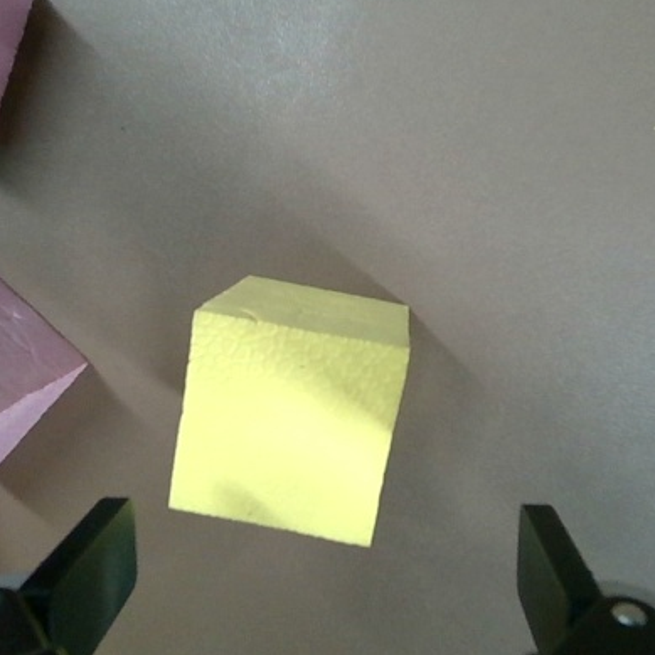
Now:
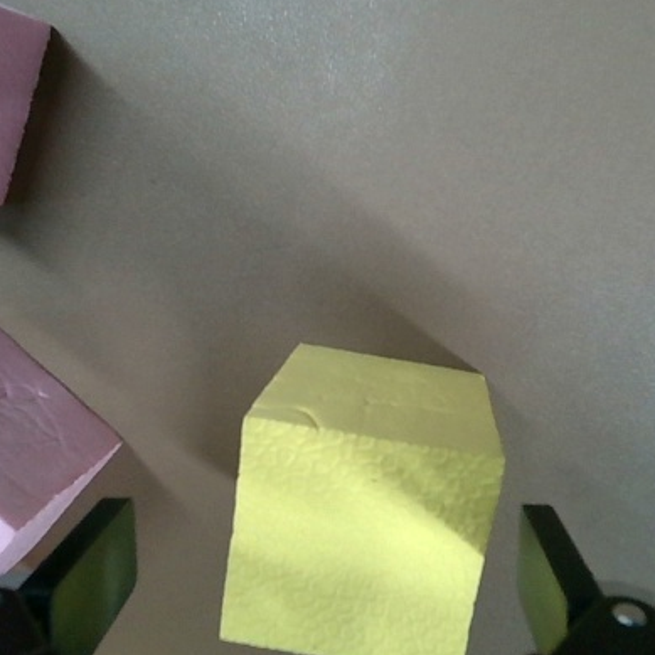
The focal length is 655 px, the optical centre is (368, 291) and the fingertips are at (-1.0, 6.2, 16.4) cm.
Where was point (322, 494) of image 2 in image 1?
[258, 378]
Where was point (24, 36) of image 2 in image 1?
out of view
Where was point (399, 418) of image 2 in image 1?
[327, 322]
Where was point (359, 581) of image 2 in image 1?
[287, 456]
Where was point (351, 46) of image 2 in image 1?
[299, 16]
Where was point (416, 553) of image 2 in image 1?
[336, 430]
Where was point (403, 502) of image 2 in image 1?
[326, 386]
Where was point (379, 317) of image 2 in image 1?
[319, 254]
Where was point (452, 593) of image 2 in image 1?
[364, 466]
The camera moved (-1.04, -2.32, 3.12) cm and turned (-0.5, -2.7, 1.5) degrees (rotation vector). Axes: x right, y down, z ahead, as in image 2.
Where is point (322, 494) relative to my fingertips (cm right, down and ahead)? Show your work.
Same point in image 1: (258, 378)
Lens distortion: small
Without the rotation = (258, 378) rotated by (0.5, 2.7, -1.5) degrees = (292, 374)
Shift in y = 374 - 494 = -120 px
Pixels from centre = 374 - 291 = 83 px
Depth = (focal length × move down - pixels from centre × move ahead) / shift = (655 × (-2.32) - 83 × 3.12) / (-120) = (-1519.6 - 258.96) / (-120) = -1778.56 / (-120) = 14.8 cm
Right of the camera = (x - centre x) × depth / focal length = (322 - 368) × 14.8 / 655 = -1.0 cm
Down from the camera = (y - centre y) × depth / focal length = (494 - 291) × 14.8 / 655 = 4.6 cm
Offset = (right, down, depth) - fingertips = (-1.0, 4.6, 14.8) - (-1.0, 6.2, 16.4) = (0.0, -1.6, -1.6) cm
Between the fingers? maybe
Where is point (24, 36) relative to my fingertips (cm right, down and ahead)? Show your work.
Same point in image 1: out of view, so can't triangulate
Estimated depth ≈ 18.7 cm
Right of the camera ≈ -10.0 cm
Down from the camera ≈ -7.4 cm
Offset = (right, down, depth) - fingertips = (-10.0, -7.4, 18.7) - (-1.0, 6.2, 16.4) = (-9.0, -13.6, 2.3) cm
Between the fingers? no
